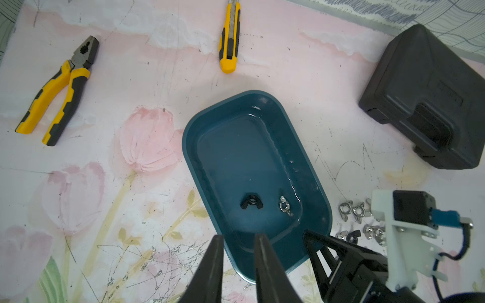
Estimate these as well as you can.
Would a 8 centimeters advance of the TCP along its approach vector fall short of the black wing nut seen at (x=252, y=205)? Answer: Yes
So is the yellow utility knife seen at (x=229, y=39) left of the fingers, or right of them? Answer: left
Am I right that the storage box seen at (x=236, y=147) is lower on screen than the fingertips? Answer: No
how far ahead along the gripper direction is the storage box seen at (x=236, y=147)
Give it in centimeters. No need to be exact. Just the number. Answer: 22
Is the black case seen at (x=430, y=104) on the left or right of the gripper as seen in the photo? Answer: right
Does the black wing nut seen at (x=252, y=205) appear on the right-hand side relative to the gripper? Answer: Yes
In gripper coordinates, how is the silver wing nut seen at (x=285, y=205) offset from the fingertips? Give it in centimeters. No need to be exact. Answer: right 8, then down 14, then forward 17
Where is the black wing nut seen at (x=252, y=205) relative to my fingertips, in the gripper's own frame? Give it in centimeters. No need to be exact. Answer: right 2, then down 13, then forward 16
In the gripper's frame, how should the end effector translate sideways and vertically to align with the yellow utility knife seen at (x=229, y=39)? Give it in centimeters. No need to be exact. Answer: left 2, then up 12
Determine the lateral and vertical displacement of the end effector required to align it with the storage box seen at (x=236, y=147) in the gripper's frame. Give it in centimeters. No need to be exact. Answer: left 1, then down 5
